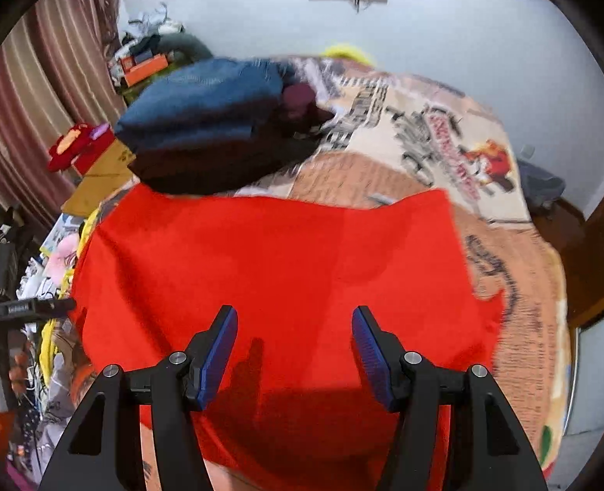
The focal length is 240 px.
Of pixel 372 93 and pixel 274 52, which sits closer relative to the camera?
pixel 372 93

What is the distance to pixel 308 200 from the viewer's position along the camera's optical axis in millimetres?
294

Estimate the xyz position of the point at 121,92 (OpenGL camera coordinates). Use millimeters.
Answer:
(-1209, 1061, -1019)

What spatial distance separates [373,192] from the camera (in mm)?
289

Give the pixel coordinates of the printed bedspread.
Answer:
[506,236]

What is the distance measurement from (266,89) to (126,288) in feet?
0.816

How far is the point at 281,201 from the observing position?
27.1cm

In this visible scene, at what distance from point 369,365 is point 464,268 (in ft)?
0.484

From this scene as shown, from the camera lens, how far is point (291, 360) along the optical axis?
0.150 meters

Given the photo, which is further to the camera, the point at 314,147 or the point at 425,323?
the point at 314,147

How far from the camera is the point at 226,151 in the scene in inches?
10.98

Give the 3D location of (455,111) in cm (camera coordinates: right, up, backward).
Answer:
(38.4, 33.4, -43.7)

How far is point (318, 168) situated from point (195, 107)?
0.591 ft

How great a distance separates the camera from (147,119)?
228 millimetres

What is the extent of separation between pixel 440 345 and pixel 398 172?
0.245 metres

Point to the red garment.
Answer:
(269, 275)

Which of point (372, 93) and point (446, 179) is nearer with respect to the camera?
point (446, 179)

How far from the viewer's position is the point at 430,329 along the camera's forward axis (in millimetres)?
144

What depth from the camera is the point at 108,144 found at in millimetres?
796
